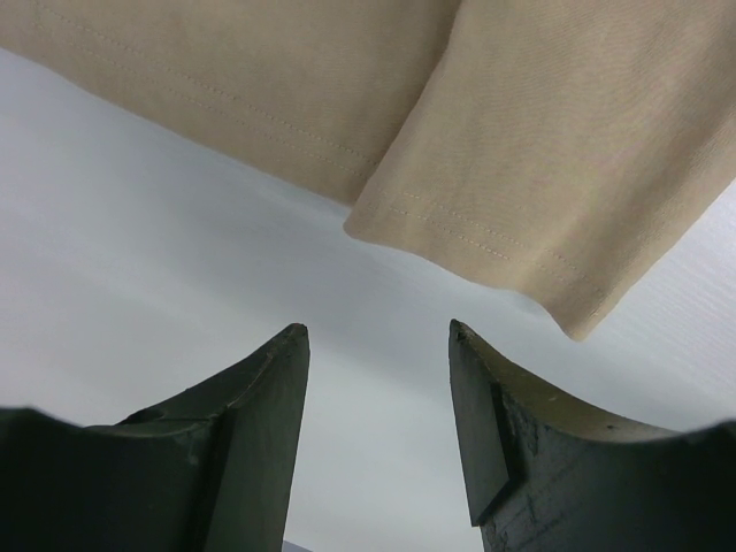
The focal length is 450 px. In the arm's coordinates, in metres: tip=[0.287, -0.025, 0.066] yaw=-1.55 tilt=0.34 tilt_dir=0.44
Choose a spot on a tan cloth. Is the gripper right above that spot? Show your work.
Tan cloth: pixel (530, 144)
Where the gripper would land: (396, 254)
Offset right in the image ≈ 0.046 m
Offset up in the image ≈ 0.052 m
Image right, in the arm's axes = (cos(yaw), sin(yaw)) = (cos(-1.55), sin(-1.55)) = (0.021, -1.000)
Image up, in the arm's axes = (-sin(yaw), cos(yaw)) = (1.000, 0.021)
Move = offset right · image right + offset up · image up = 0.046 · (0.021, -1.000) + 0.052 · (1.000, 0.021) = (0.053, -0.045) m
Target = tip + move = (0.287, -0.025) + (0.053, -0.045) = (0.340, -0.070) m
Distance to move = √(0.053² + (-0.045)²) = 0.070 m
Lined up (within 0.02 m)? 0.070 ≥ 0.02, so no
